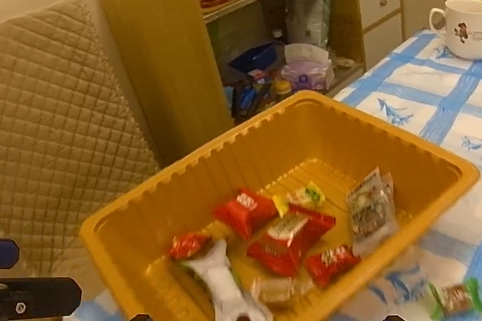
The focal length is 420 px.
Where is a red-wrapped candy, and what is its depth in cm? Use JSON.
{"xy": [282, 247], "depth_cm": 33.1}
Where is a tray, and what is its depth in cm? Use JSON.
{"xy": [307, 139], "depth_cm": 43.6}
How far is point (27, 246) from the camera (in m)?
0.834
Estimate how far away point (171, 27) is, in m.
0.843
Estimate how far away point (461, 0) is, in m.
0.551
